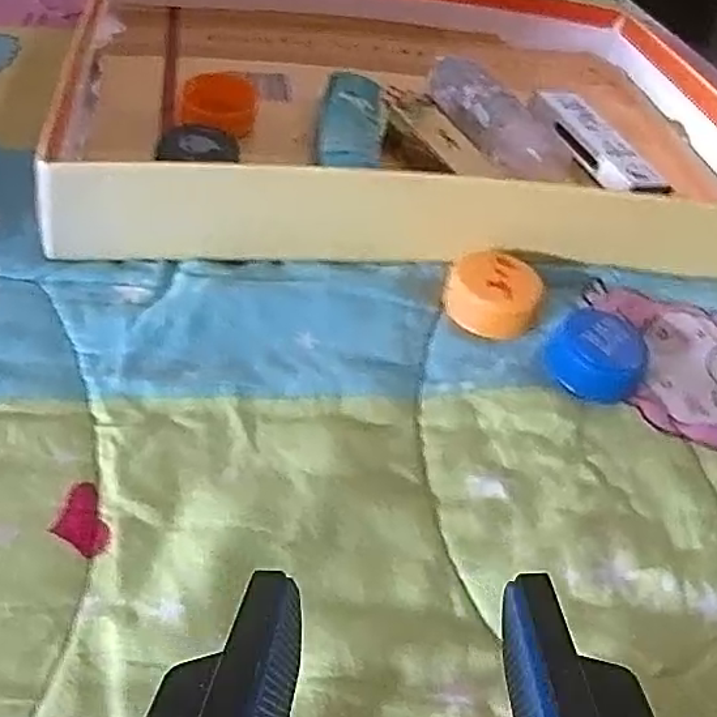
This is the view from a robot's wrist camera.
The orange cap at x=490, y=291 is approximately 3.0 cm in width.
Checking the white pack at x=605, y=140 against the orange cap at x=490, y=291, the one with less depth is the orange cap.
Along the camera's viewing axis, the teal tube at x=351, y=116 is 29.1 cm out.
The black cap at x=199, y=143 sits 26.2 cm from the camera.
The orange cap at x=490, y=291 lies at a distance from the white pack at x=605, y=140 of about 13.6 cm.
